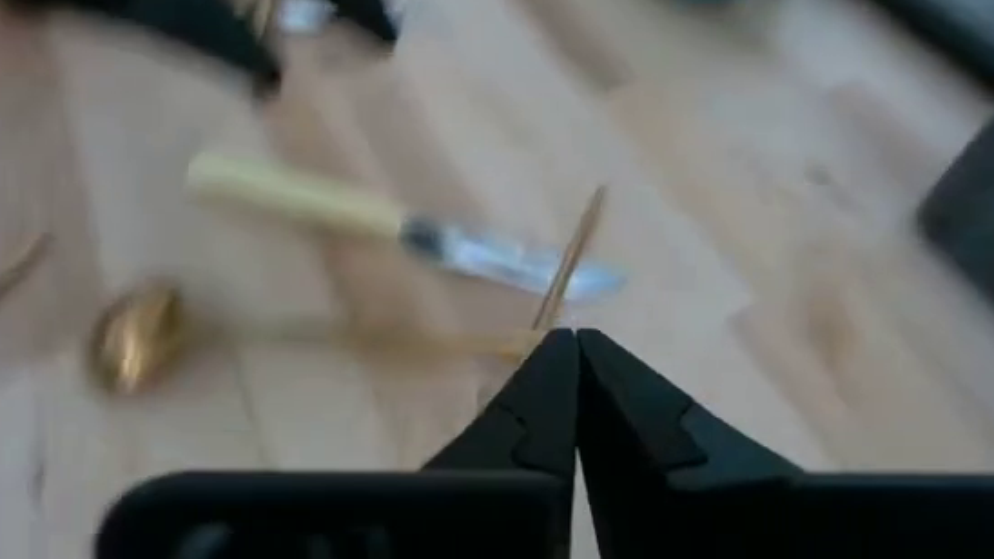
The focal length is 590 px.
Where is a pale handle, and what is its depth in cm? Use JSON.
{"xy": [292, 195], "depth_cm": 29.6}
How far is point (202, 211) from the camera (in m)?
0.287
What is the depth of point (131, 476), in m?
0.221
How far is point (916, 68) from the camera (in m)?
0.376
